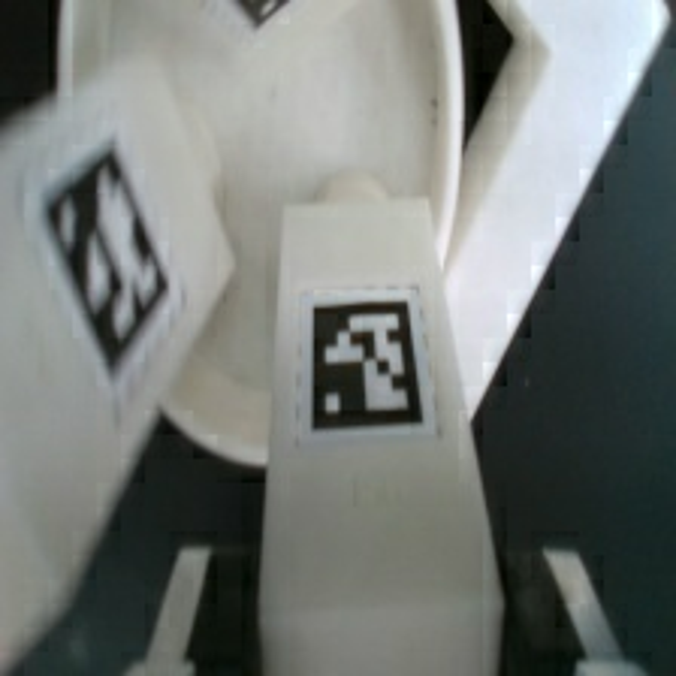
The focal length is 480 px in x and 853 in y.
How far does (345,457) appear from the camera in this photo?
0.076m

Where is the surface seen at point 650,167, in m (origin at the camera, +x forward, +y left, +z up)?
(0.149, -0.096, 0.029)

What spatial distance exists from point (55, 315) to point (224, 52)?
0.230ft

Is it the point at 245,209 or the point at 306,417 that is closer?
the point at 306,417

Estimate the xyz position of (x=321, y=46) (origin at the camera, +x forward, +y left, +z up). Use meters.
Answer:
(0.135, 0.006, 0.045)

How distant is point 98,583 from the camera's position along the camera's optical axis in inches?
7.42

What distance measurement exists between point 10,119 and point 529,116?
0.155 metres

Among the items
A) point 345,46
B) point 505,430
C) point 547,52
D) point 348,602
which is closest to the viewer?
point 348,602

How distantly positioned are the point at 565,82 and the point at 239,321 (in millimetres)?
98

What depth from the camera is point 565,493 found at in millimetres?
175

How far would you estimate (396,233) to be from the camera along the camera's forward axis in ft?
0.330

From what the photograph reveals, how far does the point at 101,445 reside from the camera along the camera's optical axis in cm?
8.9

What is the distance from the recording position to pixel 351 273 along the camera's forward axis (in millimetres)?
96

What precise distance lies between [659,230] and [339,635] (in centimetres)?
14.1

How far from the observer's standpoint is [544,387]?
16.6 centimetres

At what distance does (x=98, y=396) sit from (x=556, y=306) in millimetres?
137

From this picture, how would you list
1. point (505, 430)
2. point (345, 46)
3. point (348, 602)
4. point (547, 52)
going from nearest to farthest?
1. point (348, 602)
2. point (547, 52)
3. point (345, 46)
4. point (505, 430)

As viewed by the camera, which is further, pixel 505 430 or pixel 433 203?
pixel 505 430

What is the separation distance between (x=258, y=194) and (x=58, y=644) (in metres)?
0.141

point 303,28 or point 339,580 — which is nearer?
point 339,580

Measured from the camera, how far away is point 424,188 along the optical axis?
135 mm

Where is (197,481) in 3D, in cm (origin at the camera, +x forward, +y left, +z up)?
(17.7, 5.4, -3.1)

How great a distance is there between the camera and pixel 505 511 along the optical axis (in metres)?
0.177
